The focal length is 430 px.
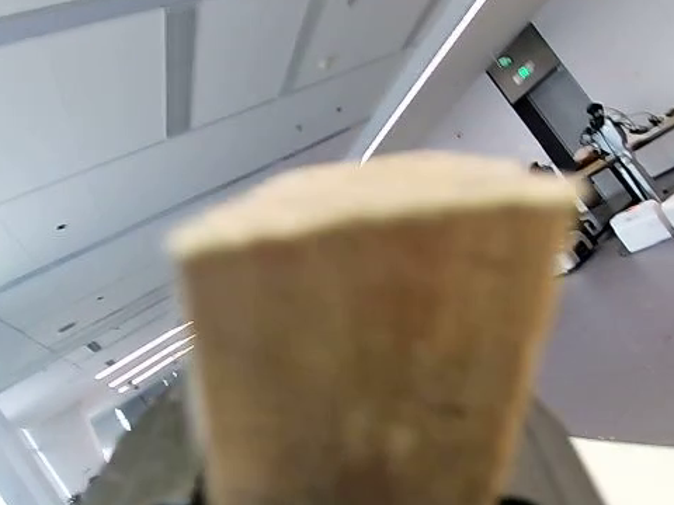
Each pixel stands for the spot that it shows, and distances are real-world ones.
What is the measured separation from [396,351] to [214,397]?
22 millimetres

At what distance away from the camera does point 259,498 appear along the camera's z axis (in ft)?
0.178

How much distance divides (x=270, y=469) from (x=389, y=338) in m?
0.023

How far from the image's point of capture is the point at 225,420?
0.167 feet

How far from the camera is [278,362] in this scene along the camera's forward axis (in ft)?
0.158

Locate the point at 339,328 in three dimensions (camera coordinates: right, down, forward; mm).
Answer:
(0, 9, 47)

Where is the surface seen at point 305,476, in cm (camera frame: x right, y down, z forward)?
(-0.4, 2.8, 5.3)

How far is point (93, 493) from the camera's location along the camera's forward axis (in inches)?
2.31

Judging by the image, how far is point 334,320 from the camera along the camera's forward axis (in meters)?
0.046

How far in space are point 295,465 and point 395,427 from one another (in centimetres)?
1.3

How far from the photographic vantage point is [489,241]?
45 mm

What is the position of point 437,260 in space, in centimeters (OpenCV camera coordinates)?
(1.0, 0.1, 4.3)

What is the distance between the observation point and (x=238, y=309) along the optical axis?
0.045m

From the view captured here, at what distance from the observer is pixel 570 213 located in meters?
0.048

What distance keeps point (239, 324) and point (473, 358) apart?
0.089 ft

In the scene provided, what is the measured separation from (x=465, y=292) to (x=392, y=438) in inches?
0.87

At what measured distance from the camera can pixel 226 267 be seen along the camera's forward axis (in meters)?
0.044

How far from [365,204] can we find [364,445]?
3.0 cm
